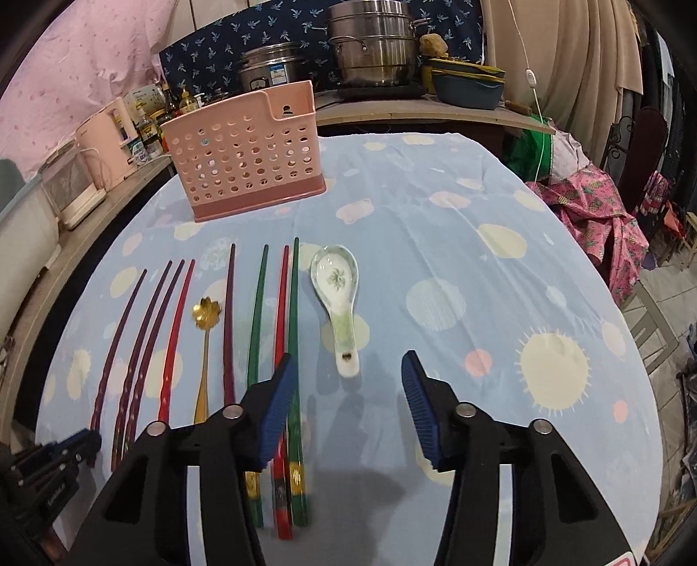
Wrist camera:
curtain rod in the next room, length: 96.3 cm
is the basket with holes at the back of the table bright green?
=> no, the basket with holes is pink.
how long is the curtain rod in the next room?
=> the curtain rod is 96.3 cm long.
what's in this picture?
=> a robot gripper is over a table with a pale blue dotted cloth, where chopsticks, two spoons and a pink basket are laid out, with pots and kitchen stuff behind.
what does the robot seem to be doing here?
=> sorting or picking up utensils
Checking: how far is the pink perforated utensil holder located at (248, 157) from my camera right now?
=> 0.270 meters.
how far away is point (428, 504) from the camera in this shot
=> 0.110 meters.
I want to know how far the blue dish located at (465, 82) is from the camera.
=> 0.521 meters.
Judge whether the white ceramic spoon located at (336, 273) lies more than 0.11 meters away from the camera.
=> Yes.
